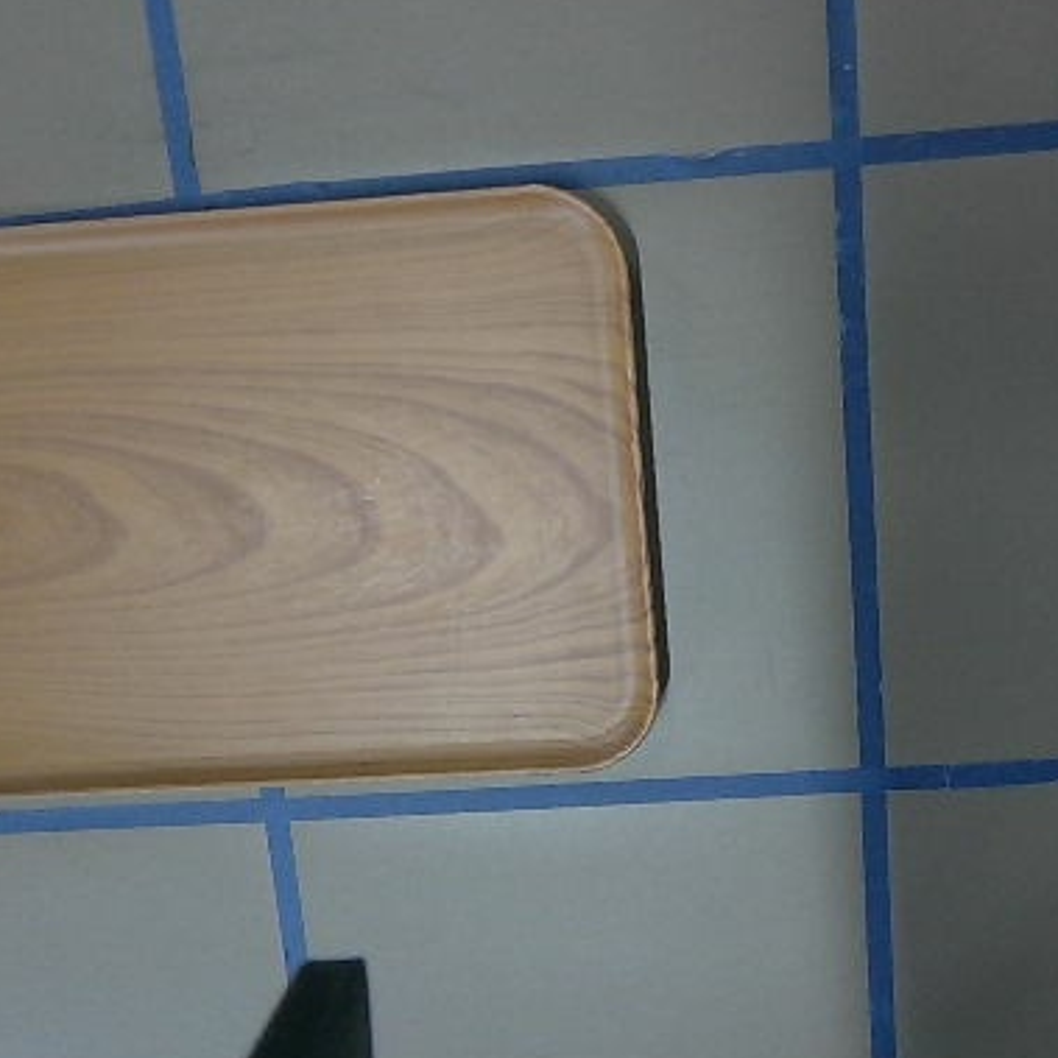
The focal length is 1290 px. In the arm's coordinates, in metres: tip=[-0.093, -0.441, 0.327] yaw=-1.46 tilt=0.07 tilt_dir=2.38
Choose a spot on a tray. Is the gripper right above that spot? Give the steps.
Tray: at (266, 492)
Spot straight below the gripper: (739, 533)
Error right in the picture: about -0.184 m
Error up in the picture: about 0.020 m
Picture right, in the arm's axes = (cos(yaw), sin(yaw)) = (cos(-1.46), sin(-1.46)) = (0.111, -0.994)
Picture up, in the arm's axes = (-sin(yaw), cos(yaw)) = (0.994, 0.111)
Move = error right * picture right + error up * picture up = -0.184 * (0.111, -0.994) + 0.020 * (0.994, 0.111) = (-0.001, 0.185) m
Target = tip + move = (-0.093, -0.441) + (-0.001, 0.185) = (-0.094, -0.256) m
Distance to move = sqrt((-0.001)^2 + 0.185^2) = 0.185 m
Lined up (within 0.02 m)? 0.185 >= 0.02, so no
